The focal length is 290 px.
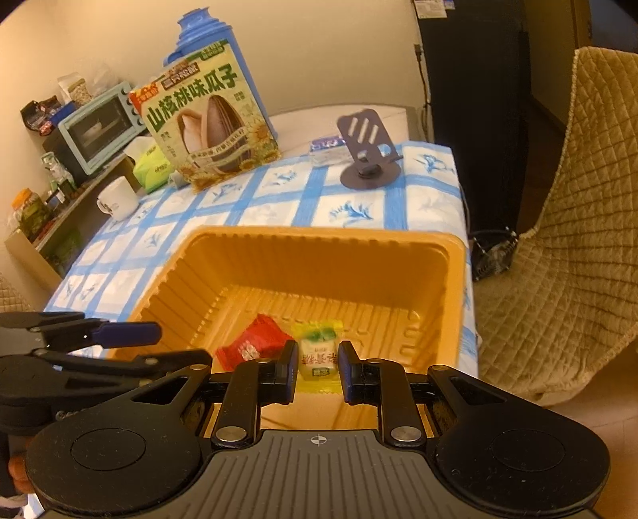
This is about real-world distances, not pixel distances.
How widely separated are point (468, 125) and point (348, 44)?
0.532 m

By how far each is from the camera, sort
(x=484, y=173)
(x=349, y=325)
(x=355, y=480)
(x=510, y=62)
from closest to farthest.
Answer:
1. (x=355, y=480)
2. (x=349, y=325)
3. (x=510, y=62)
4. (x=484, y=173)

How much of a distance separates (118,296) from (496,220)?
3.378 ft

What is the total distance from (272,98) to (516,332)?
45.37 inches

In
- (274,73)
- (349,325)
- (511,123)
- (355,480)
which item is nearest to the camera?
(355,480)

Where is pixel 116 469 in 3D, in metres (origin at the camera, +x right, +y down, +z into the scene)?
(-0.038, 0.037, 0.038)

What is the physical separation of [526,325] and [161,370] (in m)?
0.637

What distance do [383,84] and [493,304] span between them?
847 mm

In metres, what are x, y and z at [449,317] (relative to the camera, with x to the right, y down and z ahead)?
(0.078, 0.024, 0.165)

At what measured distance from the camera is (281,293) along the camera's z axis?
0.302 meters

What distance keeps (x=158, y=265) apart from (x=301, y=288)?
0.262 metres

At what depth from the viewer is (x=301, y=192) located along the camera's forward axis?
0.425 m

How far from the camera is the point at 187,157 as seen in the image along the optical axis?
479 millimetres

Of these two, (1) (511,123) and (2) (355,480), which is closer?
(2) (355,480)

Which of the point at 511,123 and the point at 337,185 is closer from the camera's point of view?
the point at 337,185

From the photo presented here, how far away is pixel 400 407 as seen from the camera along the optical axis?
0.068 metres

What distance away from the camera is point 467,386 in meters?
0.076

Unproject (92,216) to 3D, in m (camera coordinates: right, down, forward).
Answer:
(-1.195, -0.318, 1.225)

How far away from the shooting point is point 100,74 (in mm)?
889

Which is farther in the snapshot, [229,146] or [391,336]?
[229,146]

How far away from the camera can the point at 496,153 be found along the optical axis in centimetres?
68.6

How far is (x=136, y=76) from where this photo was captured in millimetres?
1002

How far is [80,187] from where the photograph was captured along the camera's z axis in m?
0.925
